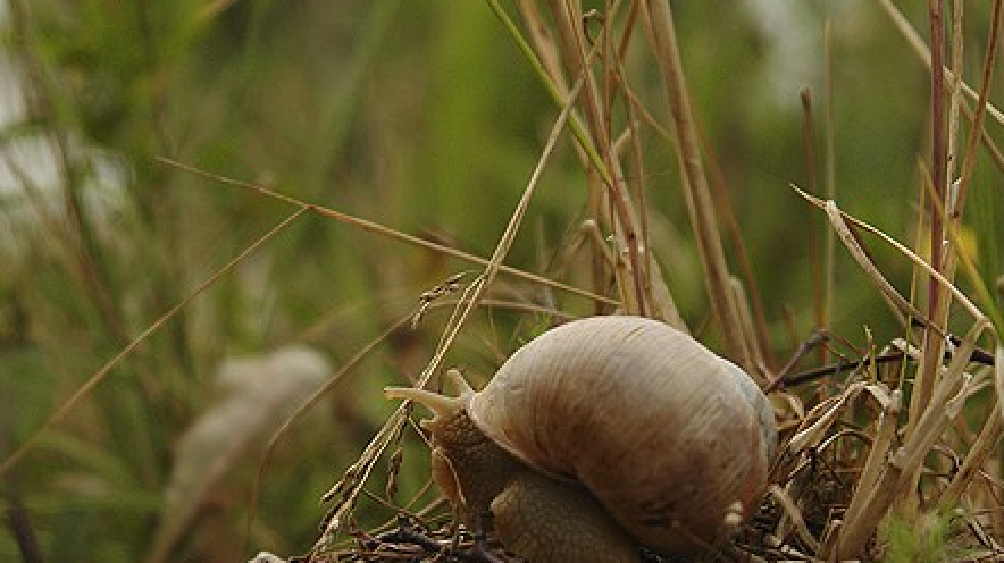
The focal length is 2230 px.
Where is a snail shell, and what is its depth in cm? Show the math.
Position in the image: (603, 448)
Endpoints: (434, 457), (771, 443)
Span in the image = √((771 - 434)² + (457 - 443)²) = 337 px
True span ≈ 4.4 cm
Distance from the camera = focal length · true span / span in the image = 2230 · 4.4 / 337 = 29.1 cm
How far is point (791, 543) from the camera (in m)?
0.31
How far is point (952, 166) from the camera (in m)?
0.30
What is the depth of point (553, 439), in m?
0.30
